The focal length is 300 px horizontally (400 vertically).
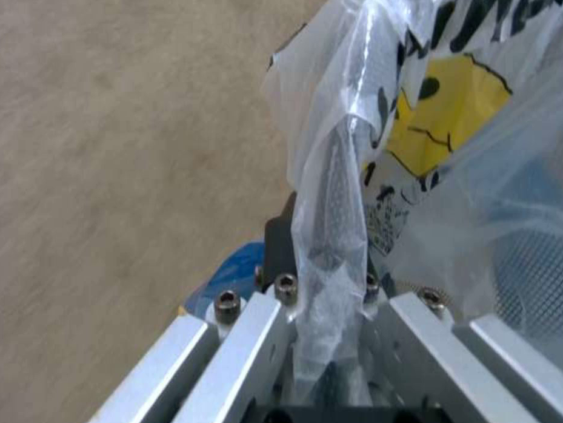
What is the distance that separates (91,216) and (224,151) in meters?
0.214

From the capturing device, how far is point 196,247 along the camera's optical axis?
1.485 ft

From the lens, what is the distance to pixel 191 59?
21.52 inches

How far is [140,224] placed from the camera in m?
0.435

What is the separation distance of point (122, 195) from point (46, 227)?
9.7cm

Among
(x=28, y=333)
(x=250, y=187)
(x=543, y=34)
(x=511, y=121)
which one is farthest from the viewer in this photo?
(x=250, y=187)

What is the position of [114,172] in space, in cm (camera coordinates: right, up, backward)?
(-25.1, 4.4, -44.3)

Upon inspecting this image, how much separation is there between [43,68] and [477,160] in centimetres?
57.4

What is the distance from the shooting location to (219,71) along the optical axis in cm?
56.1

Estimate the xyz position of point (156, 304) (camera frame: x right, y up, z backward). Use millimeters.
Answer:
(-174, -97, -412)

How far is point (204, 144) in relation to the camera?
50.7 centimetres

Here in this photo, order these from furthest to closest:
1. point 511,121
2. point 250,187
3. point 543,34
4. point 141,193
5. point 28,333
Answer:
1. point 250,187
2. point 141,193
3. point 28,333
4. point 511,121
5. point 543,34

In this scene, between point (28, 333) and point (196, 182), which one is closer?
point (28, 333)

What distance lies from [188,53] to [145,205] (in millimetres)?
238

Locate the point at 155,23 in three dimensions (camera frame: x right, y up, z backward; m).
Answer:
(-0.231, 0.259, -0.543)

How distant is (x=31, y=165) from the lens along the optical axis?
1.336 feet

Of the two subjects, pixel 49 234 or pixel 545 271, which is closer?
pixel 545 271

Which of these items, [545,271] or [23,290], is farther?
[23,290]

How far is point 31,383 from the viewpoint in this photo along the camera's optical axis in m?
0.343

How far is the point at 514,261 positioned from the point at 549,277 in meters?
0.020

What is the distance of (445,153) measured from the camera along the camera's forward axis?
0.635 feet

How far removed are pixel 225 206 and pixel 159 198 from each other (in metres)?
0.102

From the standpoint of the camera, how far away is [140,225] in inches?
17.13
